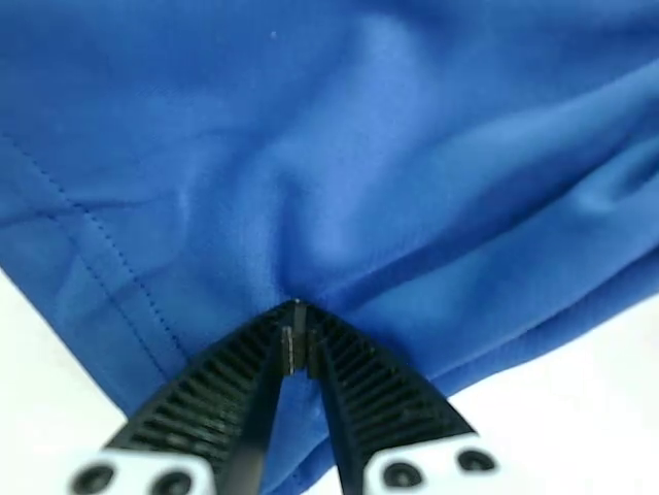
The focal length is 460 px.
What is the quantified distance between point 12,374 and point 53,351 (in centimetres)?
1.3

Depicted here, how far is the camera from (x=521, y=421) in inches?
5.16

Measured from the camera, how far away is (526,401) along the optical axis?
0.422 feet

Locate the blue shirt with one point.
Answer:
(360,155)

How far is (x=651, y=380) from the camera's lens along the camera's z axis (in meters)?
0.12

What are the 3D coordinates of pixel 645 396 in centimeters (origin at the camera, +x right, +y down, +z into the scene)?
(8.6, 4.1, 12.7)

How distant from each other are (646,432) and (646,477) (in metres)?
0.02

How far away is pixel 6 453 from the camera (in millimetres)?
141

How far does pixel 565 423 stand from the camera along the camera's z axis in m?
0.13

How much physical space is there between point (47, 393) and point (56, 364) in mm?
11

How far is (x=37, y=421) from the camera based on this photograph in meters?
0.14

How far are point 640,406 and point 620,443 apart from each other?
13 mm

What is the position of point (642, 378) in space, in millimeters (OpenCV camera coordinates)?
(84, 35, 125)

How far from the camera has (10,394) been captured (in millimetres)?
133

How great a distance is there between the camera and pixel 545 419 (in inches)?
5.14
